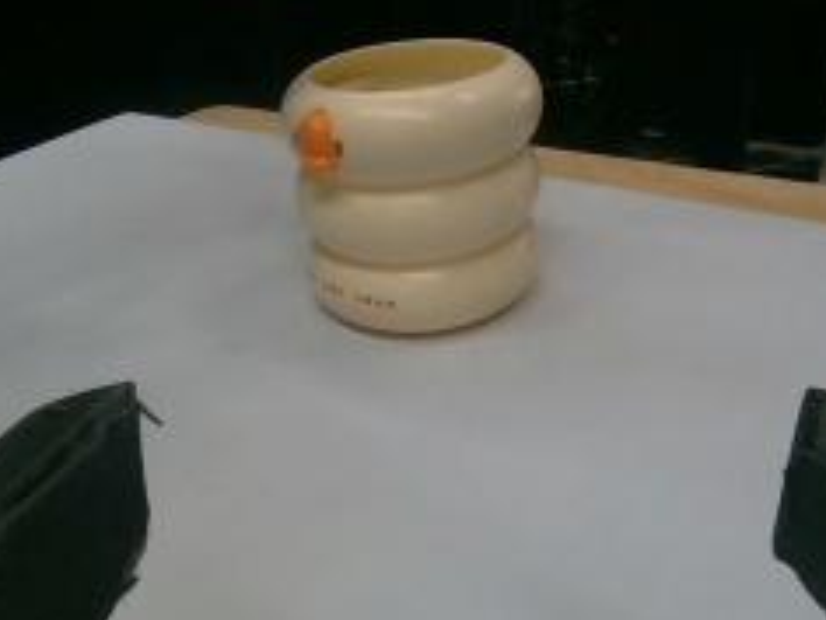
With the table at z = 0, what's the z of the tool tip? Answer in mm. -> 99 millimeters.
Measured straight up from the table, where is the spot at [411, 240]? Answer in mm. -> 46 millimeters.
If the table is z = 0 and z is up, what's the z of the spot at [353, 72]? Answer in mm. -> 91 millimeters.
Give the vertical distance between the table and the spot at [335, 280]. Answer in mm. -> 24 millimeters.
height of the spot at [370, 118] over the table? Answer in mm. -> 92 millimeters.
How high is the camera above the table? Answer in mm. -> 170 millimeters.
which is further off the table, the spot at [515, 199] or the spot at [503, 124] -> The spot at [503, 124].
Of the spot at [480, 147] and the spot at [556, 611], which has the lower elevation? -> The spot at [556, 611].
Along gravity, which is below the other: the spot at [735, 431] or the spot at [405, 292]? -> The spot at [735, 431].
